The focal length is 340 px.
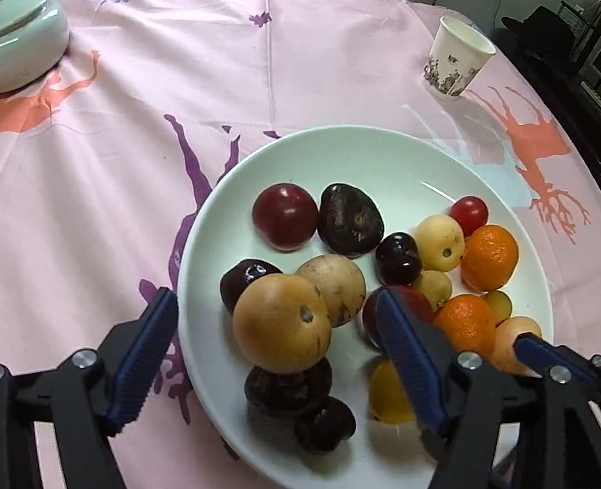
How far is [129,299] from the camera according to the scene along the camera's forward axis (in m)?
0.182

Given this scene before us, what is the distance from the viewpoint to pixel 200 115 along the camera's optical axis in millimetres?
263

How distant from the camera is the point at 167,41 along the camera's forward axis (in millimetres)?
304

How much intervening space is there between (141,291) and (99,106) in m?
0.187

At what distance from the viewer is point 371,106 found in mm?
313

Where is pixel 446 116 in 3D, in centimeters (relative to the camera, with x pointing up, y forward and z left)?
(13.4, 33.0, -16.2)

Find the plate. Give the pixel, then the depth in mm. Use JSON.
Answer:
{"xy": [384, 471], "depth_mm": 158}

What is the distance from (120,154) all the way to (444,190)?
25.9 cm

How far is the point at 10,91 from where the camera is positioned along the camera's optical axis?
241 mm

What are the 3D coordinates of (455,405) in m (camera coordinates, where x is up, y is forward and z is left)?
(-0.039, 0.068, -0.037)

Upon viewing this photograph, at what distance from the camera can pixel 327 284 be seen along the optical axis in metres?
0.175

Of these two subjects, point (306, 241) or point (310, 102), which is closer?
point (306, 241)

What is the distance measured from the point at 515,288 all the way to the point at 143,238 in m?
0.273

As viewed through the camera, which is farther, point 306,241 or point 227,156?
point 227,156

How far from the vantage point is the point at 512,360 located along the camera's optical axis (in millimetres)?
169

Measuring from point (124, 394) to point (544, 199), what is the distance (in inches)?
15.14

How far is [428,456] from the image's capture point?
16.8 centimetres

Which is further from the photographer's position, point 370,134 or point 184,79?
point 184,79
